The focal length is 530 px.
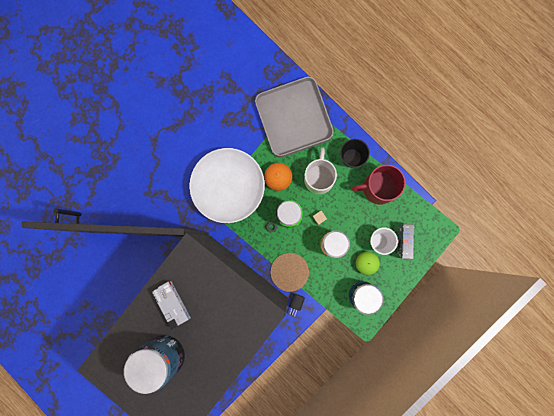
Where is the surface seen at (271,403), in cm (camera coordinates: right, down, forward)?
(-2.2, 76.2, 207.8)

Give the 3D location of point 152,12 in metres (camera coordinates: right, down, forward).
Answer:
(-0.342, -0.539, 1.477)

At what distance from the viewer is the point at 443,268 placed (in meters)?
2.066

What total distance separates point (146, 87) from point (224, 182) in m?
0.340

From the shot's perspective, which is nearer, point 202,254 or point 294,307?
point 202,254

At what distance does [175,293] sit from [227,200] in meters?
0.405

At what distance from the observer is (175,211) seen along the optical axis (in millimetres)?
1434

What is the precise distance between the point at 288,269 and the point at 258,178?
254 mm

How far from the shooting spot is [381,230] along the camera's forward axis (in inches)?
52.90

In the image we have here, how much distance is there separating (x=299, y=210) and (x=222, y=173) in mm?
265

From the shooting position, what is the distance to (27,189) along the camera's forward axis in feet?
4.770

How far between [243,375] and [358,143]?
67.5 centimetres

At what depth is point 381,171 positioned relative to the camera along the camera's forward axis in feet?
4.596

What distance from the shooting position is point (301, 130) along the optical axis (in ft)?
4.705

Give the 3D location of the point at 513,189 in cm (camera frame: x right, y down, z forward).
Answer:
(92.8, -7.2, 210.4)

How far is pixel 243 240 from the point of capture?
1421mm

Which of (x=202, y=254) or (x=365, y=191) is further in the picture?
(x=365, y=191)

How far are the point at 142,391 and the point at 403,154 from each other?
1.499m

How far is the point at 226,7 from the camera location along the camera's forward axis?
147.1 centimetres

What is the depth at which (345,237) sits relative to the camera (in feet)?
4.232
